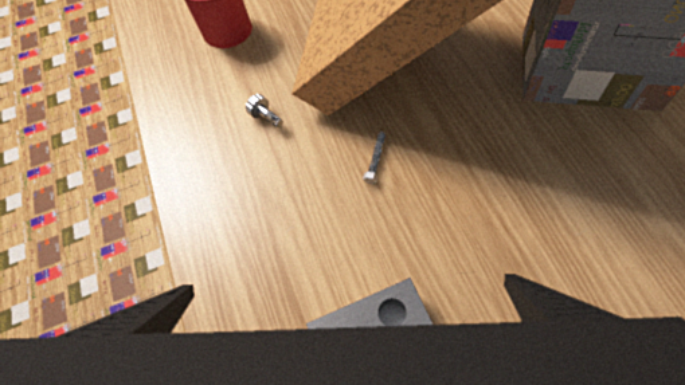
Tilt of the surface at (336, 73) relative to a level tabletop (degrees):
90
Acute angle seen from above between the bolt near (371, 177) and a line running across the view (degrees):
75
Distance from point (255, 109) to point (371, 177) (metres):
0.112
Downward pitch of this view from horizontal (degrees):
62
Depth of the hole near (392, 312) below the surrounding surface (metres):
0.014
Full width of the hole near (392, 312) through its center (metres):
0.017
